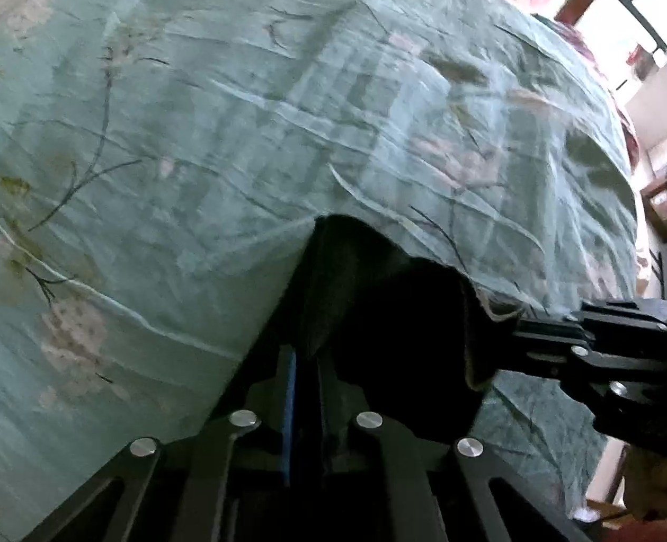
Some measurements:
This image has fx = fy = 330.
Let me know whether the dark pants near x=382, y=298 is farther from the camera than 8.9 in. No
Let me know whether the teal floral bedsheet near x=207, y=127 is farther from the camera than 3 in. Yes
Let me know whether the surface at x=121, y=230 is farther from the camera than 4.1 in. Yes
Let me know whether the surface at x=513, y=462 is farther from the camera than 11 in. No
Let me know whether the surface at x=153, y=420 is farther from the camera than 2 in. Yes
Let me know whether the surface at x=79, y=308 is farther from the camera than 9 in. No
